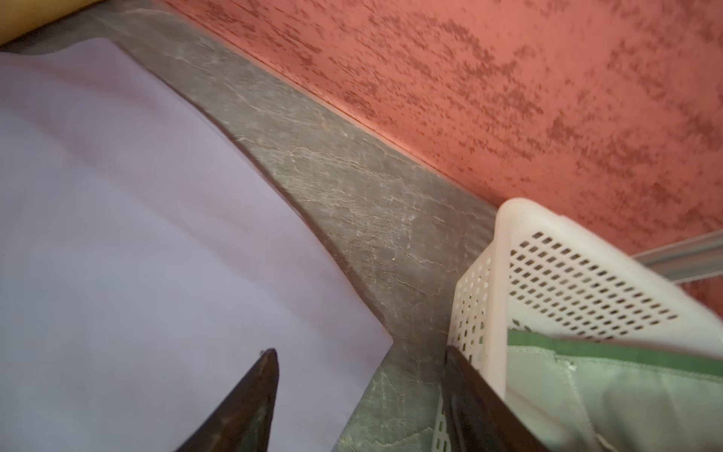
Prompt: Please report the distance between the lens and the white perforated basket located at (567, 274).
Response: ~0.245 m

Prompt: Given the lavender cloth located at (136, 234) and the dark green skirt located at (626, 391), return the one closer to the camera.
Response: the lavender cloth

Prompt: I'm wondering how far the white perforated basket located at (567, 274) is from the spot at (187, 136).
Response: ~0.394 m

